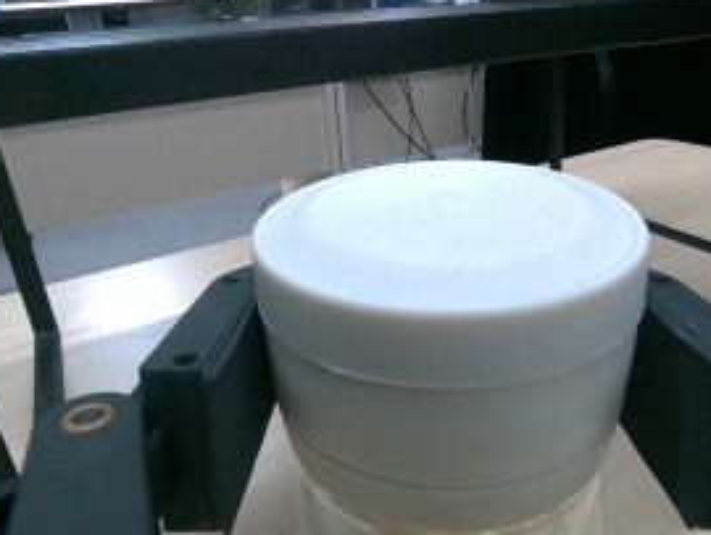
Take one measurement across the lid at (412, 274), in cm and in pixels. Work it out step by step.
Physical size ≈ 5.0 cm
Opposite edges: (256, 274), (643, 274)
Size in the image = 643 − 256 = 387 px
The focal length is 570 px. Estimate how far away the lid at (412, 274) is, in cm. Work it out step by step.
Distance from the camera = focal length × physical size ÷ size in the image = 570 × 5.0 ÷ 387 = 7.4 cm
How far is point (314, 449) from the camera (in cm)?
7.9
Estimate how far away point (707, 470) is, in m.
0.07
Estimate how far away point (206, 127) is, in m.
1.31
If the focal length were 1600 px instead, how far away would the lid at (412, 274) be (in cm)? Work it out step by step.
Distance from the camera = focal length × physical size ÷ size in the image = 1600 × 5.0 ÷ 387 = 20.7 cm
